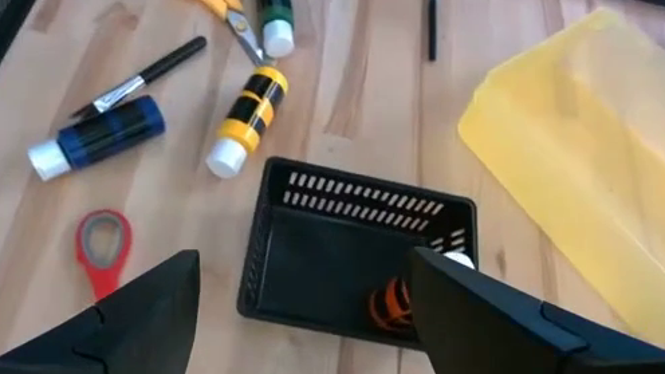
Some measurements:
What's the actual width across the orange-banded paint bottle? -> 3.0cm.
How long is the orange-banded paint bottle? -> 10.0cm.
